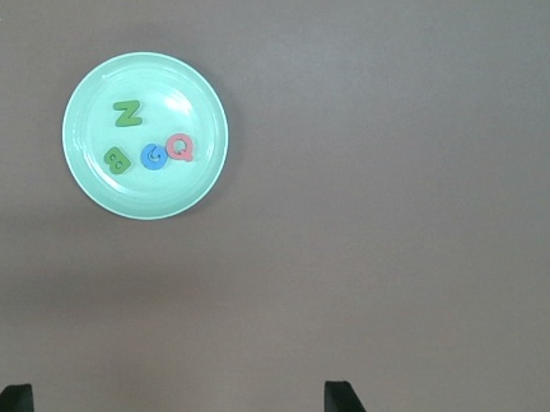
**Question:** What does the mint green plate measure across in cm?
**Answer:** 19.6 centimeters

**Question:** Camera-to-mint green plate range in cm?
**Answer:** 60.8 centimeters

